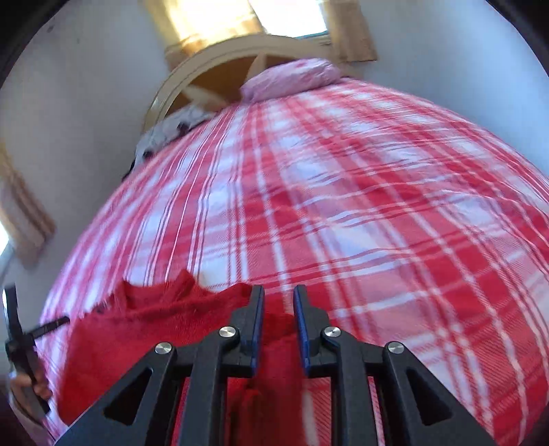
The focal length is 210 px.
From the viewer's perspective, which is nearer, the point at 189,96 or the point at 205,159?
the point at 205,159

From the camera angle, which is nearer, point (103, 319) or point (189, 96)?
point (103, 319)

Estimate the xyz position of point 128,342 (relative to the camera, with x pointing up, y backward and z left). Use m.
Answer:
(-0.135, -0.194, 0.189)

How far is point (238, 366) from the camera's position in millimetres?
65

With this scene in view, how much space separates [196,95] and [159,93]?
32.8cm

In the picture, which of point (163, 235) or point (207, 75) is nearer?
point (163, 235)

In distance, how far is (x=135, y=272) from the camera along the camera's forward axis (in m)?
0.296

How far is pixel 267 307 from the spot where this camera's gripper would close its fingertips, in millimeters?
62

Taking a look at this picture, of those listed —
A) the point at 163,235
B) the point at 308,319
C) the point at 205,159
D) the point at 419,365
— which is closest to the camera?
the point at 419,365

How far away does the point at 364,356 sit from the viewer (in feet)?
0.215

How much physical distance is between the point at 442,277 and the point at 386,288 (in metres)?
0.057

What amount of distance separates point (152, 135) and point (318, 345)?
140.0 cm

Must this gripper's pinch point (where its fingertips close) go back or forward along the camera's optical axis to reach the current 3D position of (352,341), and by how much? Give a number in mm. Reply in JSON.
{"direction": "back", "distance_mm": 59}

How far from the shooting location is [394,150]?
0.297 metres

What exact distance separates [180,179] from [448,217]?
0.570 metres

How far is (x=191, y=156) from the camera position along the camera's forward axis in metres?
0.629

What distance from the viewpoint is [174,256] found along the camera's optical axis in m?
0.289

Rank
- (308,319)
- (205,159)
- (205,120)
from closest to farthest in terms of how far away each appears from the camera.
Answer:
(308,319) < (205,159) < (205,120)

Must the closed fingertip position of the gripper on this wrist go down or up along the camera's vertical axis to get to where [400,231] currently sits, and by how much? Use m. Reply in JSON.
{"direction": "up", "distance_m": 0.041}

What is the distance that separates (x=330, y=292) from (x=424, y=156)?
28.0cm

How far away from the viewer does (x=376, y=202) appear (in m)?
0.231

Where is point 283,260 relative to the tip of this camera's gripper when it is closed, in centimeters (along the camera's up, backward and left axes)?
(1.1, -8.9, -0.6)

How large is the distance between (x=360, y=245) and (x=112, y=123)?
7.195ft

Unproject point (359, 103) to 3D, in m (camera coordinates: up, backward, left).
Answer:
(0.421, -0.535, -0.263)

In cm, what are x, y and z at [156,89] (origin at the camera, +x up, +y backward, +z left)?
(119.1, -118.7, 96.9)

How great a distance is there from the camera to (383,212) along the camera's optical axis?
0.216m

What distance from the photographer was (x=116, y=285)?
29.2cm
